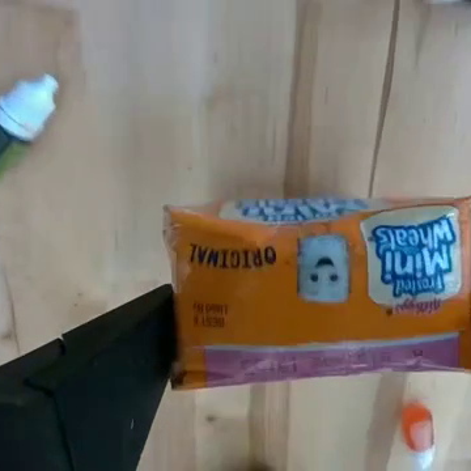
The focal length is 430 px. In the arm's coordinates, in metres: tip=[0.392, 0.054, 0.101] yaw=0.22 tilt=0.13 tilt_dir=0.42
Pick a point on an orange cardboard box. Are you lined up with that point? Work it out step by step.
Orange cardboard box: at (323, 308)
Spot straight below the gripper: (336, 307)
Error right in the picture: about -0.007 m
Error up in the picture: about 0.009 m
Picture right, in the arm's axes = (cos(yaw), sin(yaw)) = (cos(0.22), sin(0.22)) = (0.976, 0.218)
Picture up, in the arm's axes = (-sin(yaw), cos(yaw)) = (-0.218, 0.976)
Move = error right * picture right + error up * picture up = -0.007 * (0.976, 0.218) + 0.009 * (-0.218, 0.976) = (-0.009, 0.007) m
New position = tip + move = (0.392, 0.054) + (-0.009, 0.007) = (0.383, 0.061) m
Length of the move = sqrt((-0.009)^2 + 0.007^2) = 0.011 m
Lined up (within 0.02 m)? 0.011 < 0.02, so yes
